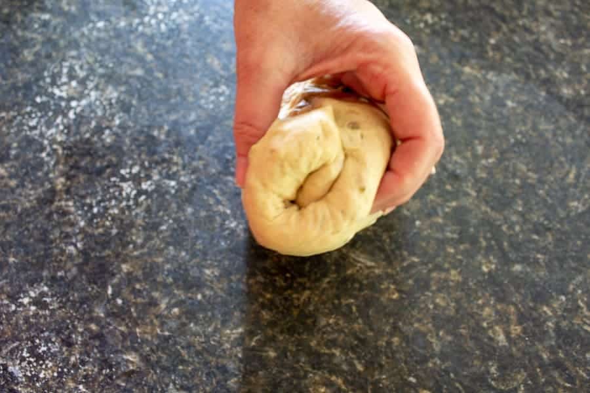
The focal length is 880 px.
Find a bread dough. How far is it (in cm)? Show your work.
Pixel: (316, 170)
Endpoints: (281, 253), (351, 93)
Apparent size = sqrt((351 - 281)**2 + (253 - 93)**2) = 175 px
Physical size ~ 8.5 cm
Distance = focal length * physical size / apparent size = 880 * 8.5 / 175 = 42.7 cm
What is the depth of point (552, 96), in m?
0.564
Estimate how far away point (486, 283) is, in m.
0.486
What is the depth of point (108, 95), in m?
0.539
